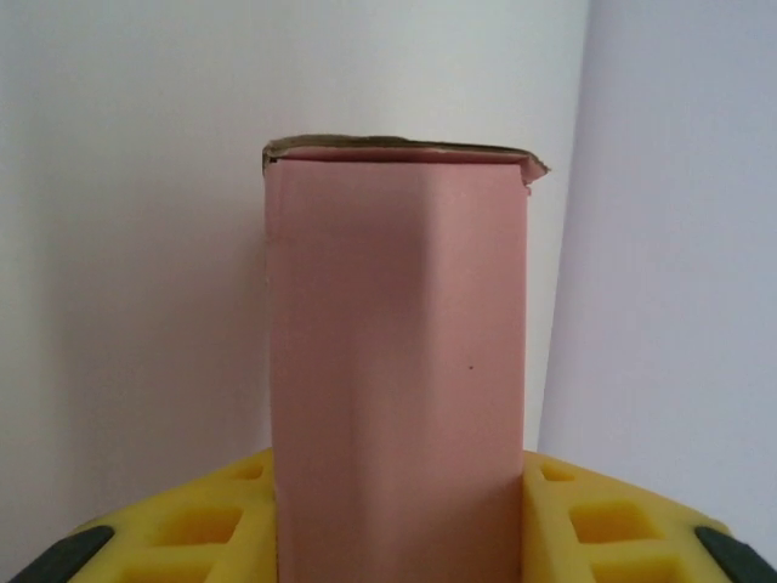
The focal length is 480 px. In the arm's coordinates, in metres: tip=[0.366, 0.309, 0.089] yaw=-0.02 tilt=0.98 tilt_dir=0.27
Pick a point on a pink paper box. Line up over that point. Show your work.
Pink paper box: at (401, 366)
Where the gripper would land: (180, 382)
Offset right in the image: about -0.015 m (as if seen from straight overhead; perspective puts the point's pixel right of the landing spot)
Offset up in the image: about 0.030 m
Image right, in the arm's axes = (cos(yaw), sin(yaw)) = (cos(-0.02), sin(-0.02)) = (1.000, -0.020)
Image up, in the arm's axes = (-sin(yaw), cos(yaw)) = (0.020, 1.000)
Move = offset right * image right + offset up * image up = -0.015 * (1.000, -0.020) + 0.030 * (0.020, 1.000) = (-0.014, 0.030) m
Target = tip + move = (0.366, 0.309) + (-0.014, 0.030) = (0.352, 0.339) m
Length of the move = sqrt((-0.014)^2 + 0.030^2) = 0.033 m
Lined up before the move (within 0.02 m)? 0.033 >= 0.02, so no
